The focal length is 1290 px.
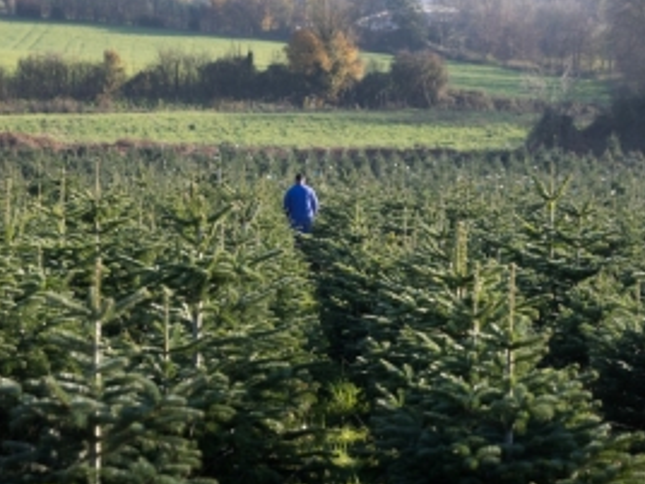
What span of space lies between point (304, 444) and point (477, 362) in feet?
5.46

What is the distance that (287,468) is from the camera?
8880 millimetres

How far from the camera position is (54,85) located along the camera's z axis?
222 ft

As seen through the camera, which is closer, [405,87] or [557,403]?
[557,403]

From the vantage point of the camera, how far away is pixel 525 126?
64.0 m

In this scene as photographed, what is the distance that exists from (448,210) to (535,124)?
42112mm

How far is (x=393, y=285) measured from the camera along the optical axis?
13.3 m

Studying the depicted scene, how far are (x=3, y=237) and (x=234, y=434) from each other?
210 inches

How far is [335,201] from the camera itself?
2391cm

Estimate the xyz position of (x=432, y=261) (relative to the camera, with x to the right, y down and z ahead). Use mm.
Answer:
(1186, 209, 13981)

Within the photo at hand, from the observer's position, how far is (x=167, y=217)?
18.8 meters

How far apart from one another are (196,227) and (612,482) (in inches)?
274

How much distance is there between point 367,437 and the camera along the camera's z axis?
11.9 metres

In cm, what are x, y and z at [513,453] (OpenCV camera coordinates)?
(104, 115, 702)

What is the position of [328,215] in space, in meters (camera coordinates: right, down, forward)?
(0.11, -0.45, 22.23)

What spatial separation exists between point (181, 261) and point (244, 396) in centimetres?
225

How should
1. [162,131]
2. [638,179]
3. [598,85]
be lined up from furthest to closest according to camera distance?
[598,85] → [162,131] → [638,179]

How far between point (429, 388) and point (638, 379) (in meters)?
3.32

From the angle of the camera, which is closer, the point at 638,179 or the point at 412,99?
the point at 638,179

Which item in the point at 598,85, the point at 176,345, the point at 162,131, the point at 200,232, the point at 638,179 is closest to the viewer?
the point at 176,345

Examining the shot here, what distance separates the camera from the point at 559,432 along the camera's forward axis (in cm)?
707

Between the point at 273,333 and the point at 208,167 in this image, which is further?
the point at 208,167

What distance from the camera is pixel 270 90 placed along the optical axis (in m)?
71.5
